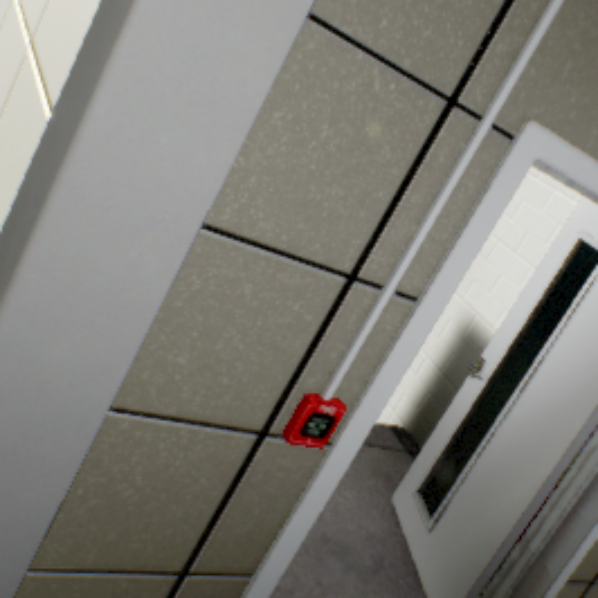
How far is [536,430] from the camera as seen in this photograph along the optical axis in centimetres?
325

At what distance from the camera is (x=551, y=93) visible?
1754 millimetres

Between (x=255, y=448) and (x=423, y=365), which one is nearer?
(x=255, y=448)

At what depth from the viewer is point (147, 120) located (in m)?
1.43

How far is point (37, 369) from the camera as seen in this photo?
5.34ft

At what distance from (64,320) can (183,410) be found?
0.41 m

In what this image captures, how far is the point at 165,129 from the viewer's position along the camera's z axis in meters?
1.46

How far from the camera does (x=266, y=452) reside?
6.65ft

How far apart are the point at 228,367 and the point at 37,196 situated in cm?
59

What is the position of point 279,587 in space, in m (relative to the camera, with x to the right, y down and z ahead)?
(-0.06, 1.24, 3.19)

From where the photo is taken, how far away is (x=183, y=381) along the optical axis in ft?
5.94

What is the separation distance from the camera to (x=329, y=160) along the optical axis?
5.38 ft

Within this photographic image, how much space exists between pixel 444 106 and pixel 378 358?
0.72 meters

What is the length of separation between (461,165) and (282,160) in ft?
1.53

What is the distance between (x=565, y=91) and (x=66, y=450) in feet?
4.91

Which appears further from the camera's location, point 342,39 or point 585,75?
point 585,75

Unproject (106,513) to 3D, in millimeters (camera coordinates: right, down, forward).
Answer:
(-468, 540, 1935)

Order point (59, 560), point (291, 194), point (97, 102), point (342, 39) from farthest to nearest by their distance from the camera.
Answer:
1. point (59, 560)
2. point (291, 194)
3. point (342, 39)
4. point (97, 102)

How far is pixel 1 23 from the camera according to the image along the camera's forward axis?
3353mm

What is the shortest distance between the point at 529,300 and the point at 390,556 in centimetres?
152

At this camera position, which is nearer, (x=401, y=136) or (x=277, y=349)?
(x=401, y=136)

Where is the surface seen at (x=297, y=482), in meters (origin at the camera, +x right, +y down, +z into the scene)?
(0.01, 0.53, 2.13)

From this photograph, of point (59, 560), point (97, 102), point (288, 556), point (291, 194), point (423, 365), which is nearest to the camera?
point (97, 102)
